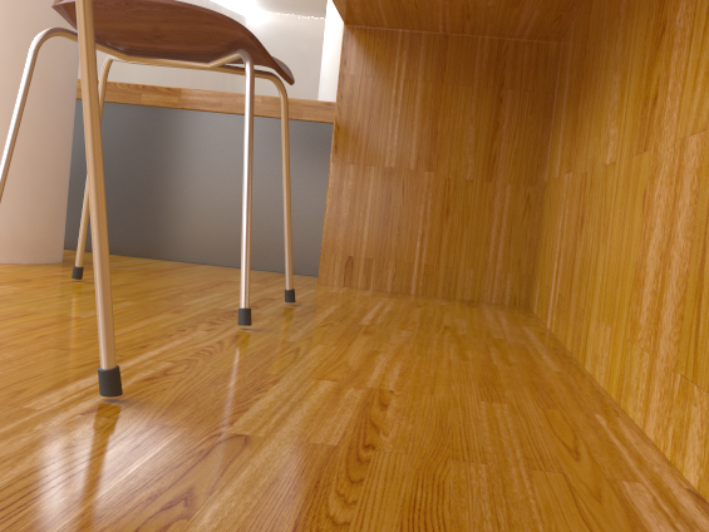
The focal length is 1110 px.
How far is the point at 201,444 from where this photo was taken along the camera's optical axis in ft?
2.41

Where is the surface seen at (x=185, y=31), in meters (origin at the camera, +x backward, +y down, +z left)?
(-1.47, -0.31, 0.22)

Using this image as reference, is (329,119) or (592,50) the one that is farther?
(329,119)

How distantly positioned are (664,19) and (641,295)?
0.90ft

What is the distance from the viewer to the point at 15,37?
2047 millimetres

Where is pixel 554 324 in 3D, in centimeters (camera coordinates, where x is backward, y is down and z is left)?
(-180, 9, -32)

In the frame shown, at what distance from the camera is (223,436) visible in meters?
0.77

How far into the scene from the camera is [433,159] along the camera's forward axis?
7.71ft

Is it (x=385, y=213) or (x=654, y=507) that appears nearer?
(x=654, y=507)

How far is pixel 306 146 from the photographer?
262 cm

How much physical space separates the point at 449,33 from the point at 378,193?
365 mm

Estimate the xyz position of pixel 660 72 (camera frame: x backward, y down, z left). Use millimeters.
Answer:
(-1078, -186, -294)

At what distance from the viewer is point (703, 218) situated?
2.71ft

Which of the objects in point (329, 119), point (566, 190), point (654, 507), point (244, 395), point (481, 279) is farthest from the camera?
point (329, 119)

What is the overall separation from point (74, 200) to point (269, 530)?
7.31 feet

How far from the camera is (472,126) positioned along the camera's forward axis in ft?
7.68

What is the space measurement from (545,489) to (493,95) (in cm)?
171

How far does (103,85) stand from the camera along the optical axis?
1.77 meters

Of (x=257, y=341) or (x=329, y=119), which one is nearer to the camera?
(x=257, y=341)

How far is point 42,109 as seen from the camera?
2108 mm

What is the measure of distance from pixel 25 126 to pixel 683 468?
159cm

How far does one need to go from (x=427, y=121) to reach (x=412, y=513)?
5.87 feet

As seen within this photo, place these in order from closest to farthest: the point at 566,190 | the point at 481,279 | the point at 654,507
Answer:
the point at 654,507
the point at 566,190
the point at 481,279
